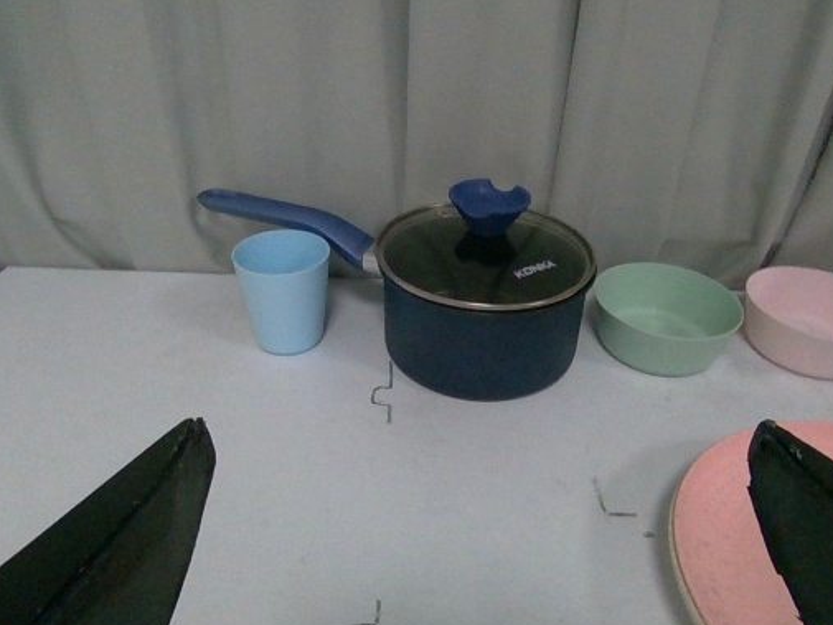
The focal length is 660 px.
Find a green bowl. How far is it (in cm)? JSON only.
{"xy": [665, 319], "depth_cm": 59.3}
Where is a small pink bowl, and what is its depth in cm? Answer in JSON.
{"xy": [787, 327], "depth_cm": 52.0}
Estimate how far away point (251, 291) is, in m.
0.507
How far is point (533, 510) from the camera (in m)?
0.412
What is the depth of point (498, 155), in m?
0.558
